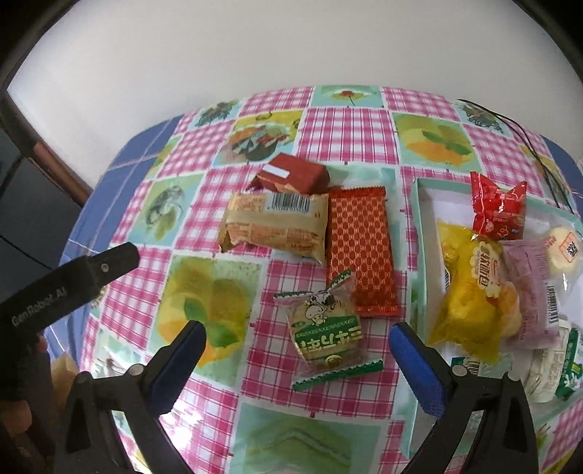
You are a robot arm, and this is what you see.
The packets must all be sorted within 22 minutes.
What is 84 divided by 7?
84 divided by 7 is 12.
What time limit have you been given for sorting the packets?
You have 22 minutes to sort all the packets.
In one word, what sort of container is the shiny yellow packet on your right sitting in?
Bin
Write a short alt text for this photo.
A black robot gripper reaches over wrapped snack packets on a checked tablecloth, beside a bin holding more packets.
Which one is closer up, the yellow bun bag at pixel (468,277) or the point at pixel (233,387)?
The yellow bun bag, I think.
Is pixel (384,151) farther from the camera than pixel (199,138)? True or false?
False.
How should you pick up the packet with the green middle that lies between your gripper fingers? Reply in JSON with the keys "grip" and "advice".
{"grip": "gentle", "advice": "Close slowly on both sides and avoid crushing the contents or tearing the wrapper."}
